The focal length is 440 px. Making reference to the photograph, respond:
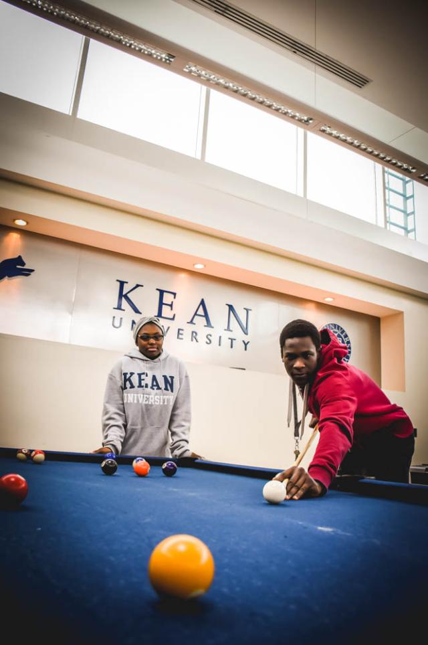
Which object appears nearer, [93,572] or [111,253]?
[93,572]

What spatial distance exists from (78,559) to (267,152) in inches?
243

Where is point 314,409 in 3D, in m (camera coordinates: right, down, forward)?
(0.54, 0.46, 2.31)

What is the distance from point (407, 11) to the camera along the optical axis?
3.01m

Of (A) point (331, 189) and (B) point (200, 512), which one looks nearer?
(B) point (200, 512)

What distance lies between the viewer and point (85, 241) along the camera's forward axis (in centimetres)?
497

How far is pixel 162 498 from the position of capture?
1.42 metres

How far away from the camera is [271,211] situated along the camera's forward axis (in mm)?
5527

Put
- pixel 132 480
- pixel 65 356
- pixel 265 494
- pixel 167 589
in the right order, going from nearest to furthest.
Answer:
pixel 167 589 < pixel 265 494 < pixel 132 480 < pixel 65 356

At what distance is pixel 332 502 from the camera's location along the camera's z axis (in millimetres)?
1486

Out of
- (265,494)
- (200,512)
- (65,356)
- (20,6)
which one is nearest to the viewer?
(200,512)

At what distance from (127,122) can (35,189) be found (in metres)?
1.46

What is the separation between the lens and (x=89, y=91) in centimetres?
496

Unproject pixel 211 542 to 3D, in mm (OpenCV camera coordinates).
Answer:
(-5, 456, 903)

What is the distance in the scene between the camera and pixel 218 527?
40.8 inches

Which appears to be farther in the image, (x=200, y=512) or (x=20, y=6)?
(x=20, y=6)

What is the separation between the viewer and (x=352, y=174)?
698cm

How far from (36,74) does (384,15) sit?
3.60 meters

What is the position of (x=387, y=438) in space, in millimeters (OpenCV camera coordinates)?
(927, 620, 2324)

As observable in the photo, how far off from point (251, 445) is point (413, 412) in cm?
299

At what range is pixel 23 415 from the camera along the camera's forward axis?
159 inches

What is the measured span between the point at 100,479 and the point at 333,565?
123 cm

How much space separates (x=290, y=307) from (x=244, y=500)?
5.18m
